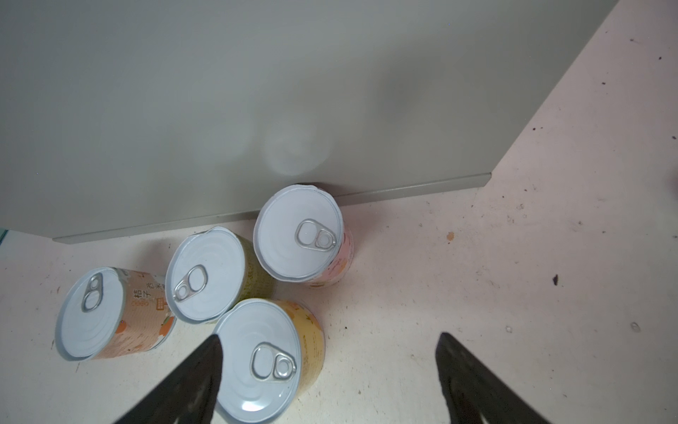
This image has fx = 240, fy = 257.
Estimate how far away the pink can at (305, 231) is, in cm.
17.6
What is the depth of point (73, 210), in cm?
24.2
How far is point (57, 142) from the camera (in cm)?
14.8
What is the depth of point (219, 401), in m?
0.163
